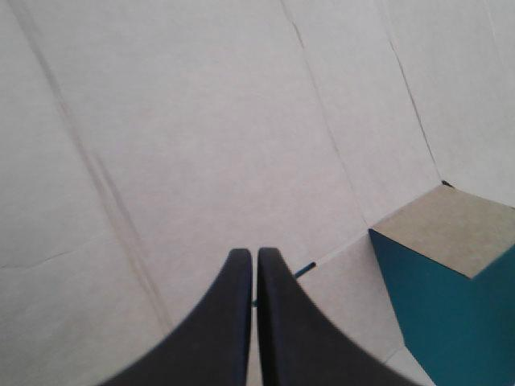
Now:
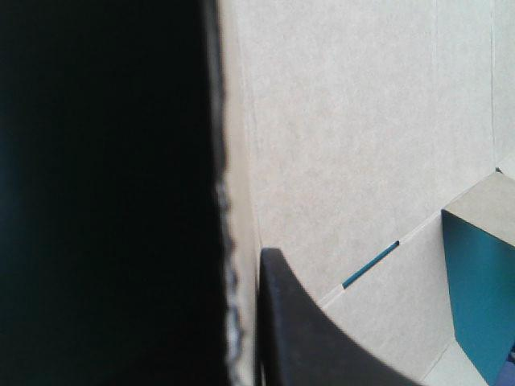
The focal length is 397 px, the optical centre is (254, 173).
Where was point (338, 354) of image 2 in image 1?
on the gripper
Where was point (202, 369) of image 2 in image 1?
on the gripper
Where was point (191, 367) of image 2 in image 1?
on the gripper
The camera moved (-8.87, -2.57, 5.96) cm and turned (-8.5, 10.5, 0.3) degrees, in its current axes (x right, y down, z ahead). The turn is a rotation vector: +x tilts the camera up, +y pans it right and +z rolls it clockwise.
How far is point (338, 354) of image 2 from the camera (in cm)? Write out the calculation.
Same point in image 1: it moves with the camera, so can't triangulate
Estimated depth ≈ 6.7 cm
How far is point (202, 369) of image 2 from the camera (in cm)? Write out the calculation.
Same point in image 1: it moves with the camera, so can't triangulate
Estimated depth ≈ 6.2 cm
